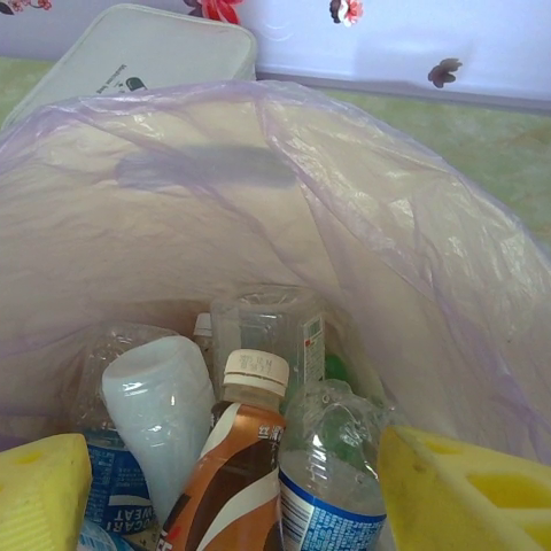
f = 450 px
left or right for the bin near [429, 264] right
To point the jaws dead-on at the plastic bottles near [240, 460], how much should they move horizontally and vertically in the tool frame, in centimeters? 0.5cm right / 8.7cm down
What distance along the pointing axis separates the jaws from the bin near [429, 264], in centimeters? 8.8cm
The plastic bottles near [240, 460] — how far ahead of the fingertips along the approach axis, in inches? 3.1in
